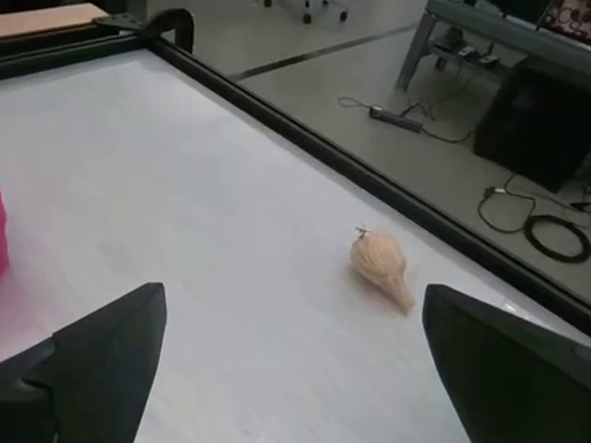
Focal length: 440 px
Point 580,165 has a depth from the camera of 2.30 meters.
From the viewpoint of this photo, the loose garlic bulb seen at 380,265 is 0.35 meters away.
Point 558,185 sits 2.25 meters from the camera.
Point 320,81 lies at a distance from the loose garlic bulb seen at 380,265 of about 2.46 meters.
